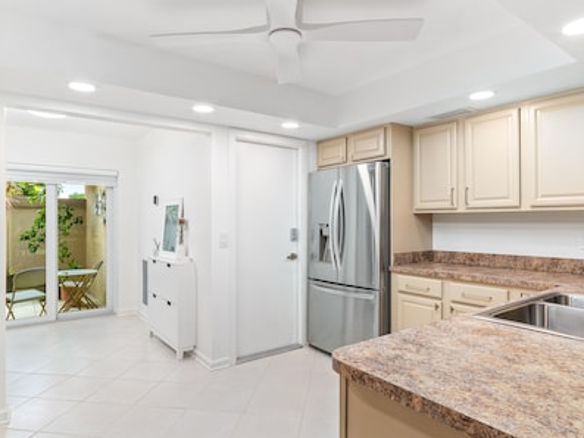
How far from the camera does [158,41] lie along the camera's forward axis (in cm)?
181

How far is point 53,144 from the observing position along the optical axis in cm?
462

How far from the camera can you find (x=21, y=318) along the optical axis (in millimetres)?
4627

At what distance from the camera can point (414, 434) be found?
90cm

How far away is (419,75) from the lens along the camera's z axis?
279 cm

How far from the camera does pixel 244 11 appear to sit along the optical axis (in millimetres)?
2081

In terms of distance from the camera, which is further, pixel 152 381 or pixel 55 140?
pixel 55 140

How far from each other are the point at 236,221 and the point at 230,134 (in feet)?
2.49

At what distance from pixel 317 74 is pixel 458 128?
1.20 metres

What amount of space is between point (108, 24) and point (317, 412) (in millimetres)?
2698

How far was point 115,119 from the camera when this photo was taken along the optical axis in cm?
282

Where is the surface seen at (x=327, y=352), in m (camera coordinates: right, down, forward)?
(0.33, 1.25, 3.69)

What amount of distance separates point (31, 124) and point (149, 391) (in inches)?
133

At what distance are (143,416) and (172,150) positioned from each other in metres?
2.57

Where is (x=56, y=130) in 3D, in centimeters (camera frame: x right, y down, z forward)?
(-282, -107, 461)

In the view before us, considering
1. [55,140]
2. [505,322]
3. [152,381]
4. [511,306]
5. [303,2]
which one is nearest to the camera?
[505,322]

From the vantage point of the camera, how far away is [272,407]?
2.63 m

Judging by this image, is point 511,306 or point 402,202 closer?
point 511,306

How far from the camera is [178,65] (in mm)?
2617

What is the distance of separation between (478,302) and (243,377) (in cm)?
186

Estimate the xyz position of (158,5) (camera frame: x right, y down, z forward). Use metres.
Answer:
(-0.70, -1.12, 2.01)

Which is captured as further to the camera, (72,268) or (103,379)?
(72,268)

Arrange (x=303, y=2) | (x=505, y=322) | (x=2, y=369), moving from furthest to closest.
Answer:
(x=2, y=369), (x=303, y=2), (x=505, y=322)
